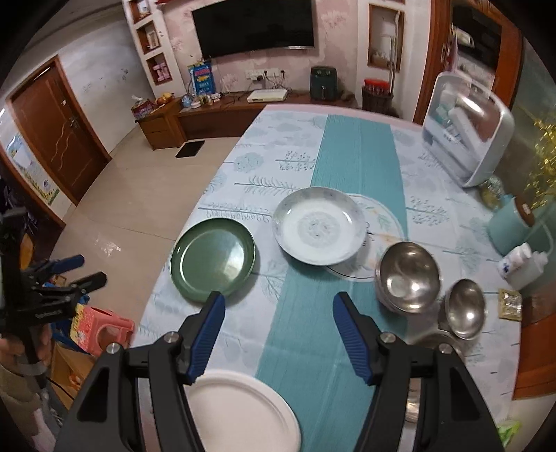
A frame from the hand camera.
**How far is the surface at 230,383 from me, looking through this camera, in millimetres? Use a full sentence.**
Along the camera's viewing axis, the surface at 230,383 is 266 mm out.

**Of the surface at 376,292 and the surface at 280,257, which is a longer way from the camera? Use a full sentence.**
Between the surface at 376,292 and the surface at 280,257, the greater distance from the camera belongs to the surface at 280,257.

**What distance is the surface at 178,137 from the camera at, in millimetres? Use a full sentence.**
The range from the camera to the surface at 178,137 is 1938 mm.

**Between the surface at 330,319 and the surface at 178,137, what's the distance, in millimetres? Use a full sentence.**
In the real scene, the surface at 330,319 and the surface at 178,137 are separated by 2353 mm, point to point.

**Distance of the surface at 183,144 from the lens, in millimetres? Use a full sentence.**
The distance between the lens and the surface at 183,144 is 2018 mm.

